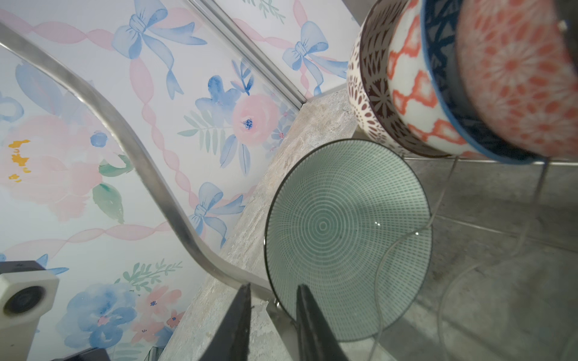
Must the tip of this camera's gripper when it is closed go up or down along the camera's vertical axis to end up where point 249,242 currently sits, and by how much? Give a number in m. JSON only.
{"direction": "down", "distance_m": 0.062}

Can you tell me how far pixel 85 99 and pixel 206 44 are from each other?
18.47 inches

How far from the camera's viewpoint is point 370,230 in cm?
13.8

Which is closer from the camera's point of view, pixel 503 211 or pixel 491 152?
pixel 491 152

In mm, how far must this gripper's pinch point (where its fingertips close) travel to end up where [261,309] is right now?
214

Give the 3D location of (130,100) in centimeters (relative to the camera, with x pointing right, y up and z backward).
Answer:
(-31.0, 16.3, -43.9)

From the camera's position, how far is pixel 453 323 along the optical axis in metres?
0.130

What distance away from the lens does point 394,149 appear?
13.9 centimetres

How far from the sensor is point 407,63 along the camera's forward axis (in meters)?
0.102

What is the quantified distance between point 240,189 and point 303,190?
1.503 ft

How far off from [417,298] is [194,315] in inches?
16.62

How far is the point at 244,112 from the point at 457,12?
49.7 centimetres

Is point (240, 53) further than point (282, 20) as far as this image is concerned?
Yes

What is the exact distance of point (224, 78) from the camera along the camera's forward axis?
51.9cm

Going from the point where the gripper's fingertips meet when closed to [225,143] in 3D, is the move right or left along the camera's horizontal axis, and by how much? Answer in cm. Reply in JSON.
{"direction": "left", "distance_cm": 12.6}

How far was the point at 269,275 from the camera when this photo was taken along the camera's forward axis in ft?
0.359

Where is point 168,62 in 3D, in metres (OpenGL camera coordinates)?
(-0.240, 0.253, -0.463)

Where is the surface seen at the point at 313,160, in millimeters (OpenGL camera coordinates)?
(24, 11, -119)

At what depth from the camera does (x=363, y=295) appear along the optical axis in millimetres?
130

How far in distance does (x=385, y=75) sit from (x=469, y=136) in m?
0.055

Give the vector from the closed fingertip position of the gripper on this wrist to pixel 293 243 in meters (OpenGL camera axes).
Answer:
(0.013, 0.014, -0.030)

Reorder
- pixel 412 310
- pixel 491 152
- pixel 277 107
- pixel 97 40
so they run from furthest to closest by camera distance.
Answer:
1. pixel 277 107
2. pixel 97 40
3. pixel 412 310
4. pixel 491 152

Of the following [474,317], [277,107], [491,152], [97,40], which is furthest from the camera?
[277,107]

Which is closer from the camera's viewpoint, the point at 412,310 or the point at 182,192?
the point at 412,310

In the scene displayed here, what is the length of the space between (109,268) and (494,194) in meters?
0.633

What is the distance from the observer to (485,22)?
7.9 centimetres

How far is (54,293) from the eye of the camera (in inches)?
6.83
